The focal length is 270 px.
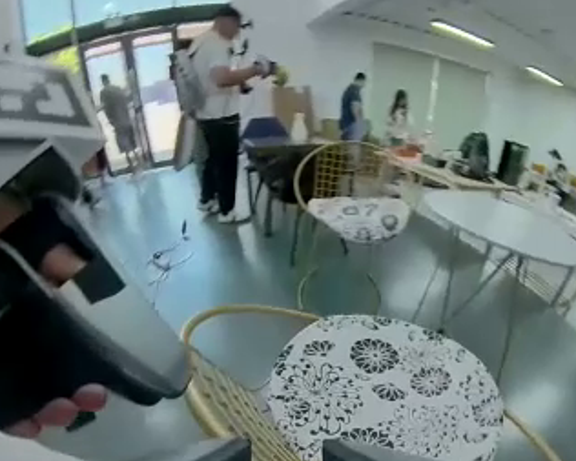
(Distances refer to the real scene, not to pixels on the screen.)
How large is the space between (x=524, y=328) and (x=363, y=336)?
1.164 metres

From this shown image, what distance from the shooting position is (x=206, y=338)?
1.172 m

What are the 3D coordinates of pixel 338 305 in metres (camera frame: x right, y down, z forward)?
(0.247, 0.357, 1.297)

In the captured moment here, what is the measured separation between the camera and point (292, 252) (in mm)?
1683

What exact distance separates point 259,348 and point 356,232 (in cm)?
63.0

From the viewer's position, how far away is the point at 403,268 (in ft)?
5.039

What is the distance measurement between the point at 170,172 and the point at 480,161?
3665mm

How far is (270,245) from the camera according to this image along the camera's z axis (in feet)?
6.067

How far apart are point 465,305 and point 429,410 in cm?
110.3

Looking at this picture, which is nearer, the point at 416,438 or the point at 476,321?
the point at 416,438

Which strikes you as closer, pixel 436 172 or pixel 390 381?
pixel 390 381

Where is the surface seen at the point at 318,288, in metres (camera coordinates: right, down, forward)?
(0.159, 0.301, 1.418)

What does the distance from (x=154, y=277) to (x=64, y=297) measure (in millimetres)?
1743

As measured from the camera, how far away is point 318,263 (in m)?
1.623

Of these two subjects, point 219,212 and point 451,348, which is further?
point 219,212

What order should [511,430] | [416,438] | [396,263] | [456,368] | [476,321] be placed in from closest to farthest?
[416,438]
[456,368]
[511,430]
[476,321]
[396,263]

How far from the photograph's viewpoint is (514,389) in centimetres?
78.8

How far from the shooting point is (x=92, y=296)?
9.7 centimetres

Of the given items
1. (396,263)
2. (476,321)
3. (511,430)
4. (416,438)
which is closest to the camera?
(416,438)

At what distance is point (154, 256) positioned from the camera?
186.8 cm

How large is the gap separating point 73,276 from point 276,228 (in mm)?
1954

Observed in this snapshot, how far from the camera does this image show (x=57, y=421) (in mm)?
96

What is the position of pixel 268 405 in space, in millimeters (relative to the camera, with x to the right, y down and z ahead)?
(-31, 278, 381)
